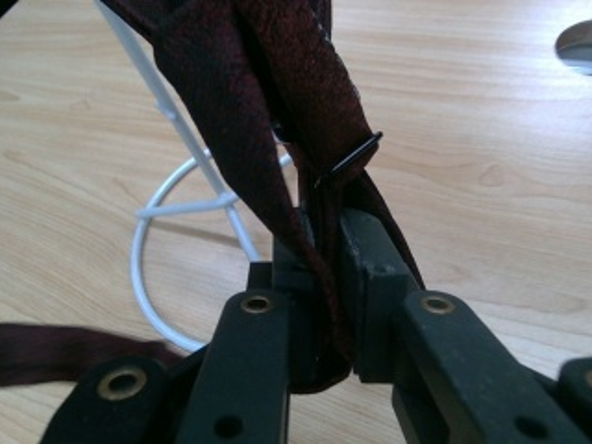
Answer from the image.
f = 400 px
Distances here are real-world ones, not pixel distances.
A straight line from the point at (474, 89) to the point at (104, 39) would be 32 centimeters long.
The camera is separated from the point at (369, 250) by 8 centimeters.
Measured from the camera, the point at (480, 287) is 18 centimeters away.
Seen from the camera, the point at (104, 39) lies at a depth of 36 centimeters.
The distance between the lens and the point at (23, 241) is 26 centimeters.
